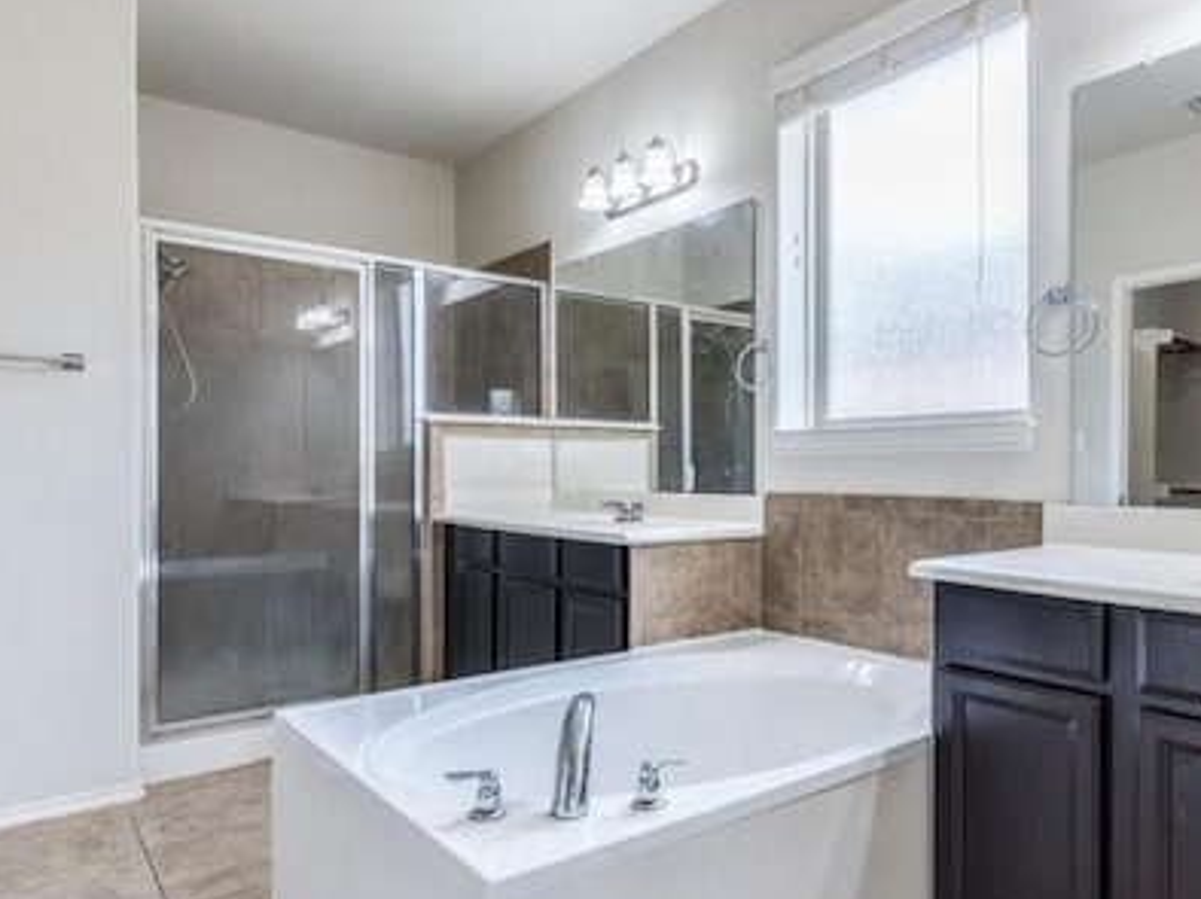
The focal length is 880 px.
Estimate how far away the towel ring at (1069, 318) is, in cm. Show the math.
Opposite edges: (1026, 322), (1102, 322)
Real size ~ 17.1 cm
Size in pixels = 1102 - 1026 = 76 px
Distance = focal length * real size / size in pixels = 880 * 17.1 / 76 = 198.0 cm
